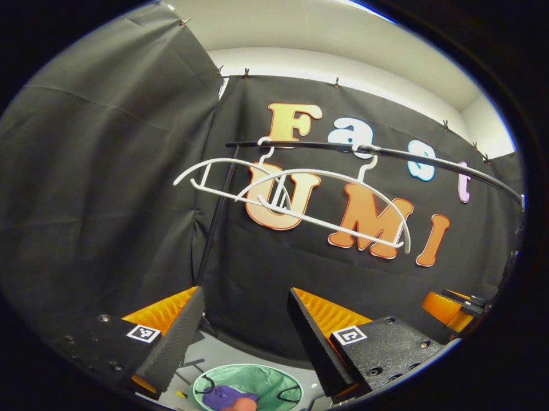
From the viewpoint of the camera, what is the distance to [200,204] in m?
0.90

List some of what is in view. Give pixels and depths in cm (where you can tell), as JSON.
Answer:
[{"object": "purple garment", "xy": [222, 395]}, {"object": "thin dark upright pole", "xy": [213, 223], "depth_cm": 52.5}, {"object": "dark rail", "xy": [399, 154], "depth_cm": 28.0}, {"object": "round green laundry hamper", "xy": [279, 383]}]

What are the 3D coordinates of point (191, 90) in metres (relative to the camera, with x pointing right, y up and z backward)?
(-0.381, 0.654, -0.661)

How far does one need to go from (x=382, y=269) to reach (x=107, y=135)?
1188 millimetres

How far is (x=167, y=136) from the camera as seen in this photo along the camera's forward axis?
2.012 feet

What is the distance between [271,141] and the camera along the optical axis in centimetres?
45.0

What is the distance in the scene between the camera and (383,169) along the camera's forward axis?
31.25 inches

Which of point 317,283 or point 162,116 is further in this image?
point 317,283

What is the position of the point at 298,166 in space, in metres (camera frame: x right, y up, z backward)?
(0.110, 0.199, -0.801)

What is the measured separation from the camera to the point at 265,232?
0.84 metres

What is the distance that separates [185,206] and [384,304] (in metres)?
1.19

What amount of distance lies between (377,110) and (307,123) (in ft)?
1.55

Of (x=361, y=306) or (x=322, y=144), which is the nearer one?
(x=322, y=144)

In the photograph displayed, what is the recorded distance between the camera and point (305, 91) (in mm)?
853

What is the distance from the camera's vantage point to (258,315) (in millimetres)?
824

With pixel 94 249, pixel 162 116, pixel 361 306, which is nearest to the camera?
pixel 94 249

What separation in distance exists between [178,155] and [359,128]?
889mm

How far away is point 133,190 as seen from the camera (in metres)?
0.50
